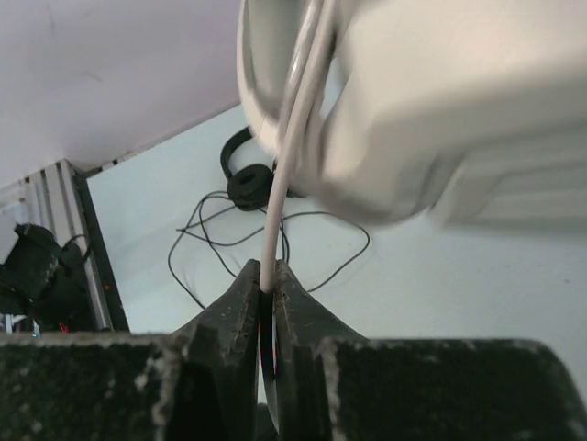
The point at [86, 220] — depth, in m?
0.598 m

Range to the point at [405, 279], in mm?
465 mm

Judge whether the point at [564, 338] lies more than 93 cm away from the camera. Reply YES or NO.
NO

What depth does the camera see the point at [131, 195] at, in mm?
611 mm

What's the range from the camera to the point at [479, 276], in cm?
45.6 cm

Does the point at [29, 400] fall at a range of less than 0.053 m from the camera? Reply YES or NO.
YES

